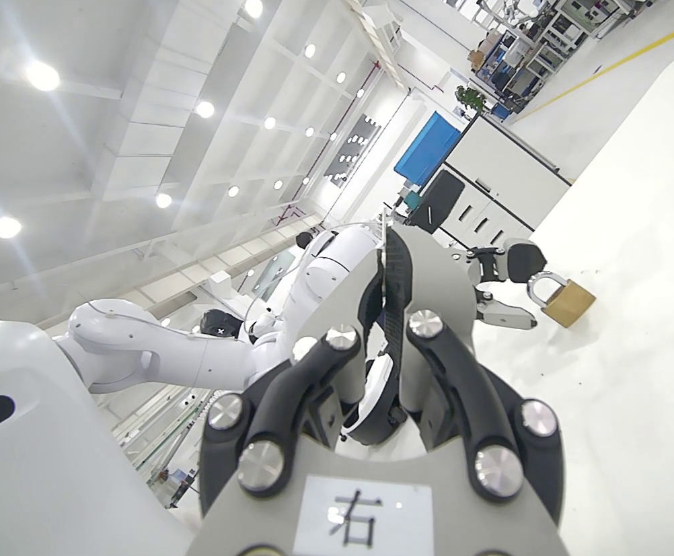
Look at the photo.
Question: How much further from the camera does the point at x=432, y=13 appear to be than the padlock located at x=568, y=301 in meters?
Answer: 4.1 m

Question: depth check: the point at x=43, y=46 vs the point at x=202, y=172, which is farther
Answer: the point at x=202, y=172

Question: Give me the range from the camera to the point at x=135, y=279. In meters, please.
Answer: 5.0 m

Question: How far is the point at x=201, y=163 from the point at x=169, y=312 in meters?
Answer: 2.7 m

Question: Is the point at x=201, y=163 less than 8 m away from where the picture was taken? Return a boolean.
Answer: true

